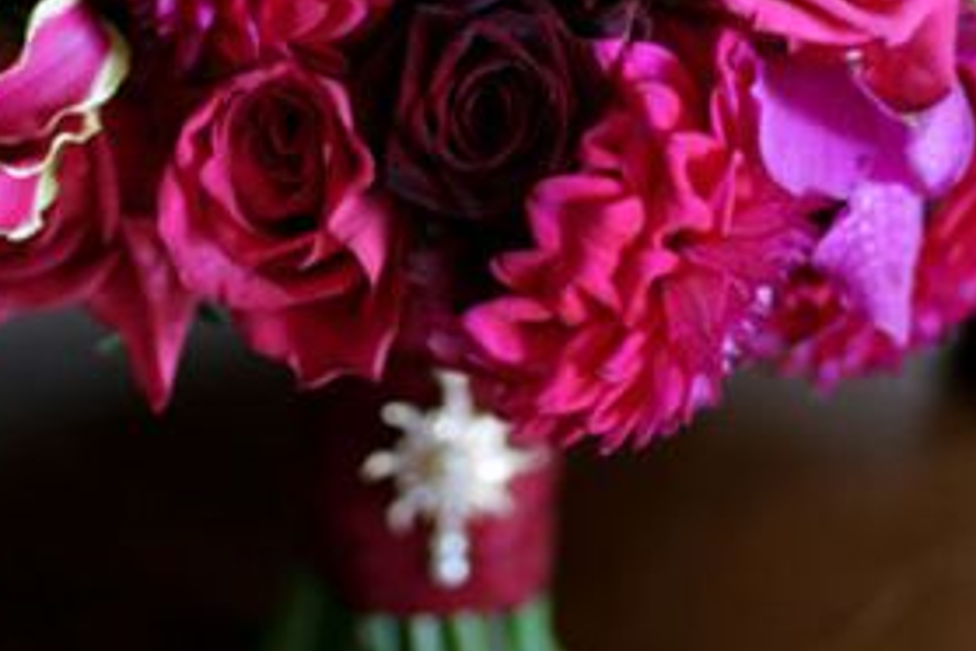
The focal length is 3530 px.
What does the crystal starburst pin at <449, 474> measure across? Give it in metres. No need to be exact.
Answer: Roughly 0.04 m
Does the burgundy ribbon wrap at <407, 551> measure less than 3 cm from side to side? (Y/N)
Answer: N
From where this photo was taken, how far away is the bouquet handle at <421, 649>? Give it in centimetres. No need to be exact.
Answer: Roughly 72 cm
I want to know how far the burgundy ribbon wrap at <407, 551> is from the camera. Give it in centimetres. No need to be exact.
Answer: Roughly 71 cm
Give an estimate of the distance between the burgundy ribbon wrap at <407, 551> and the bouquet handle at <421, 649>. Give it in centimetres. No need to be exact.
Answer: Roughly 2 cm
